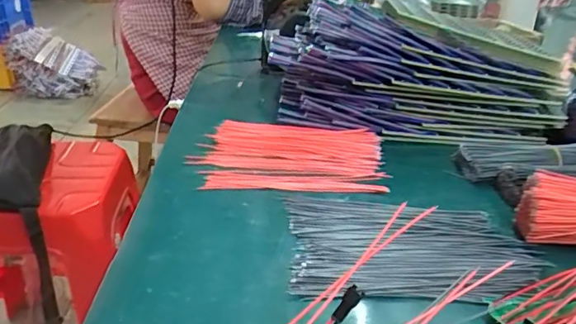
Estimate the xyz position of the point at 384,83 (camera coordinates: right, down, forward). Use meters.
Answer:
(0.109, -0.089, 0.565)

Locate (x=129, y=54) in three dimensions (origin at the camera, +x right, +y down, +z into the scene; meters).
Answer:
(-0.382, -0.257, 1.195)

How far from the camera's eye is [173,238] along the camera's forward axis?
1.306 ft

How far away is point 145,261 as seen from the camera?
36.6 centimetres

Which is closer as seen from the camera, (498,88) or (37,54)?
(498,88)

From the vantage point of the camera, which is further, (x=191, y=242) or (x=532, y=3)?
(x=532, y=3)

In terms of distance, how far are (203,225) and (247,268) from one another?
70 millimetres

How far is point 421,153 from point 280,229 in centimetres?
24.9

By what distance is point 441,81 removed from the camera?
553mm

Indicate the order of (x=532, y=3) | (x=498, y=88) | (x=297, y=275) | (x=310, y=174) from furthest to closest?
(x=532, y=3) → (x=498, y=88) → (x=310, y=174) → (x=297, y=275)

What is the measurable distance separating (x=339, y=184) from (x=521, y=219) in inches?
6.49

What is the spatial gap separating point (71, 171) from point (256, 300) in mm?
733

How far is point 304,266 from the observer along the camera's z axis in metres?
0.37

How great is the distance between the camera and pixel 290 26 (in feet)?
2.46

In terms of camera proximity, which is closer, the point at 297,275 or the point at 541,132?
the point at 297,275

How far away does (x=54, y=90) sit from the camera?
245.5 cm

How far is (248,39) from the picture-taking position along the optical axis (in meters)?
1.03

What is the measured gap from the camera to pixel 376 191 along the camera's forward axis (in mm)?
477

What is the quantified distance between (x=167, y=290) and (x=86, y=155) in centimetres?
75.3

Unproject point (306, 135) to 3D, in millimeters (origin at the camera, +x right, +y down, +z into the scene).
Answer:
(21, -31, 568)

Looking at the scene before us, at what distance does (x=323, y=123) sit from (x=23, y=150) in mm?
554

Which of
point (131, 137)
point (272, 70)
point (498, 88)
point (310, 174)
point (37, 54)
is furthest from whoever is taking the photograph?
point (37, 54)

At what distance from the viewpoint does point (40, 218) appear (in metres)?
0.79
